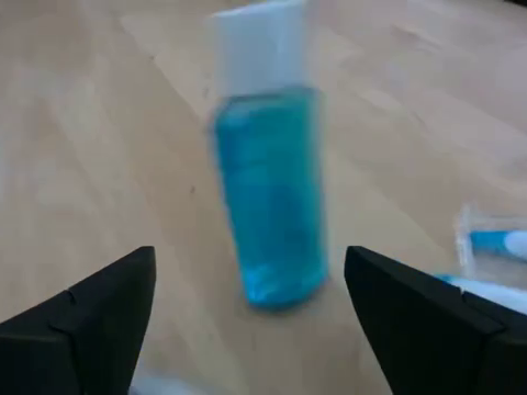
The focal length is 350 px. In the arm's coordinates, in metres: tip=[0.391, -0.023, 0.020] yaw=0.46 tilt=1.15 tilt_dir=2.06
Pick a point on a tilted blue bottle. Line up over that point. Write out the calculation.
Tilted blue bottle: at (272, 219)
Spot straight below the gripper: (250, 283)
Gap right in the picture ≈ 0.008 m
Gap up in the picture ≈ 0.009 m
Picture right, in the arm's axes = (cos(yaw), sin(yaw)) = (cos(0.46), sin(0.46)) = (0.896, 0.444)
Picture up, in the arm's axes = (-sin(yaw), cos(yaw)) = (-0.444, 0.896)
Move = gap right × picture right + gap up × picture up = 0.008 × (0.896, 0.444) + 0.009 × (-0.444, 0.896) = (0.003, 0.012) m
New position = tip + move = (0.391, -0.023) + (0.003, 0.012) = (0.394, -0.011) m
Length of the move = √(0.003² + 0.012²) = 0.012 m
Lined up before the move (within 0.02 m)? 0.012 < 0.02, so yes
